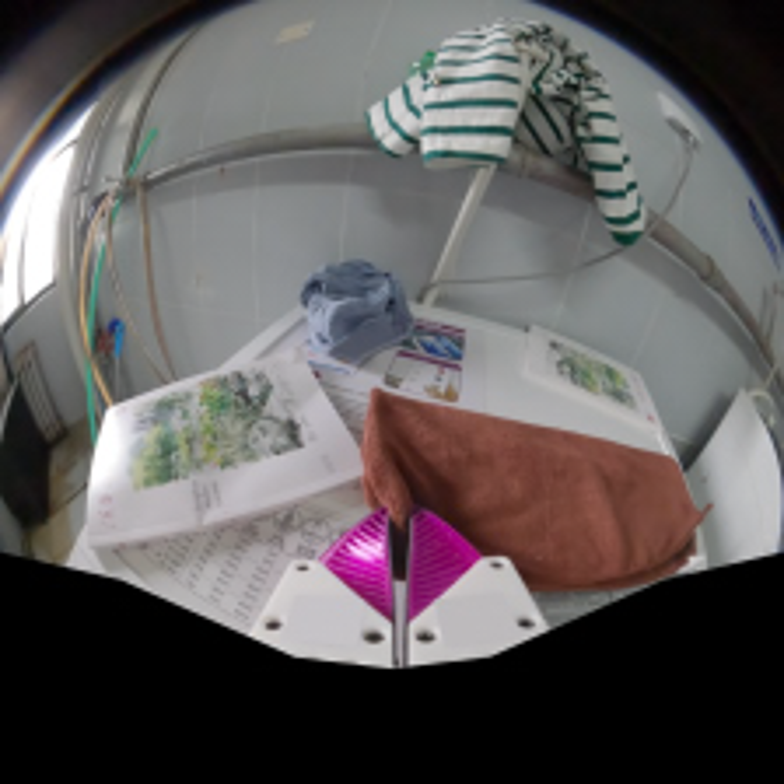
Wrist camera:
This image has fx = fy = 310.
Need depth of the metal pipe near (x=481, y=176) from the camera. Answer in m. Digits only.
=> 0.285
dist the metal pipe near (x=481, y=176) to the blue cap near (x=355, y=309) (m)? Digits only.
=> 0.227
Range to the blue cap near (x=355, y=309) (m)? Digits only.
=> 0.353
